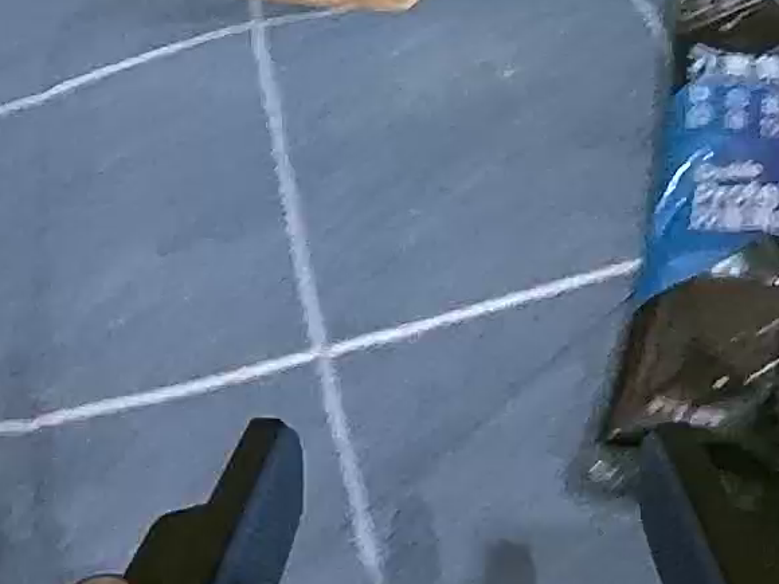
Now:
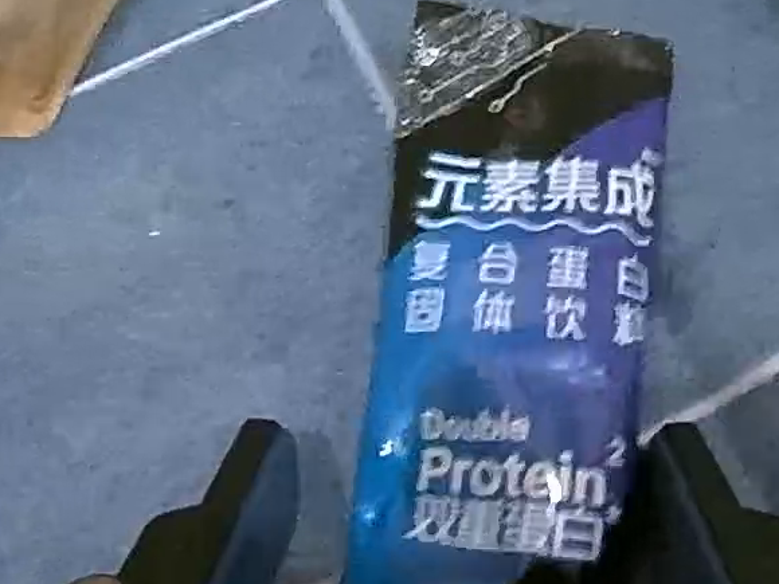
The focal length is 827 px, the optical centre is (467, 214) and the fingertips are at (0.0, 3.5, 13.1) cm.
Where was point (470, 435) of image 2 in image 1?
[724, 177]
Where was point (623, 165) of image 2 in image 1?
out of view
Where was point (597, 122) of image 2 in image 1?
out of view
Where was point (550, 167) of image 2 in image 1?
[757, 60]
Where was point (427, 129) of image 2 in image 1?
[691, 32]
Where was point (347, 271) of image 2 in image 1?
[632, 114]
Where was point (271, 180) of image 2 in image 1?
[585, 56]
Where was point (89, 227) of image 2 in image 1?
[455, 68]
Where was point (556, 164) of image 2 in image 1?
[761, 59]
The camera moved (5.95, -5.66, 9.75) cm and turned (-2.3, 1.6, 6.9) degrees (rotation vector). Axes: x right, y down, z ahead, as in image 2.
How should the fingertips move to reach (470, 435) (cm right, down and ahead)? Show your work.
Match in image 1: (724, 177)
Lens distortion: small
With the camera's turn undone = (724, 177) rotated by (2.3, -1.6, -6.9) degrees = (692, 115)
Disparity in y = 115 - 435 = -320 px
Pixels from centre = 115 - 214 = -99 px
Depth = (focal length · move down - pixels from centre · move ahead) / disparity = (827 · (-5.66) - (-99) · 9.75) / (-320) = (-4680.82 - (-965.25)) / (-320) = -3715.57 / (-320) = 11.6 cm
Right of the camera = (x - centre x) · depth / focal length = (470 - 467) · 11.6 / 827 = 0.0 cm
Down from the camera = (y - centre y) · depth / focal length = (435 - 214) · 11.6 / 827 = 3.1 cm
Offset = (right, down, depth) - fingertips = (0.0, 3.1, 11.6) - (0.0, 3.5, 13.1) = (0.0, -0.4, -1.5) cm
Between the fingers? yes
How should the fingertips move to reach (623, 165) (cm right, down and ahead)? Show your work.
Match in image 1: out of view, so can't triangulate
Estimated depth ≈ 13.6 cm
Right of the camera = (x - centre x) · depth / focal length = (623 - 467) · 13.6 / 827 = 2.6 cm
Down from the camera = (y - centre y) · depth / focal length = (165 - 214) · 13.6 / 827 = -0.8 cm
Offset = (right, down, depth) - fingertips = (2.6, -0.8, 13.6) - (0.0, 3.5, 13.1) = (2.6, -4.3, 0.5) cm
Between the fingers? no
